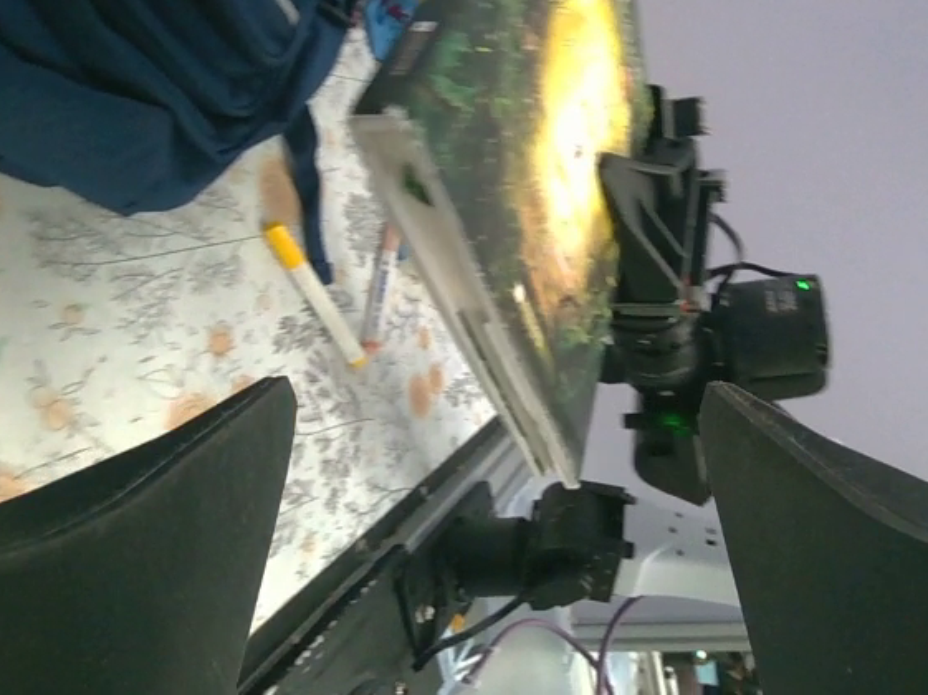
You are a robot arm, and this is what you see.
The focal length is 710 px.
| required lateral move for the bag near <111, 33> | left |
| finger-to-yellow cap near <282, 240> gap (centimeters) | 32.3 |
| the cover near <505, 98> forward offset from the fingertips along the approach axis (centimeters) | 7.6 |
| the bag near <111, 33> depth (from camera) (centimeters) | 23.8 |
